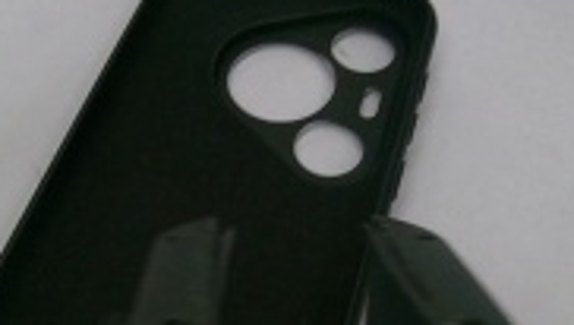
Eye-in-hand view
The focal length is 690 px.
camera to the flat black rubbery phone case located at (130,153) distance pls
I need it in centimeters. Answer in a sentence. I'd say 17.6 cm.
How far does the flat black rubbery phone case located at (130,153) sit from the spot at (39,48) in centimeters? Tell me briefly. Approximately 4.8 cm.
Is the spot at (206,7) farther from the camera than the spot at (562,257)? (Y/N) Y
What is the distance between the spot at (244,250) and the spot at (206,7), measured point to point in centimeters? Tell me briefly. Best guess: 8.2 cm.
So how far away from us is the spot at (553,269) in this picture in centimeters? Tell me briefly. 16.5 cm or so.
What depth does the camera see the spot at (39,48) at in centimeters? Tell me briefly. Depth: 19.7 cm.
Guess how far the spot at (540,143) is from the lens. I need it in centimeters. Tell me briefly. Close to 18.7 cm.
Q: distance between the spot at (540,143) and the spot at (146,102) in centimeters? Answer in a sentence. My estimate is 10.5 cm.
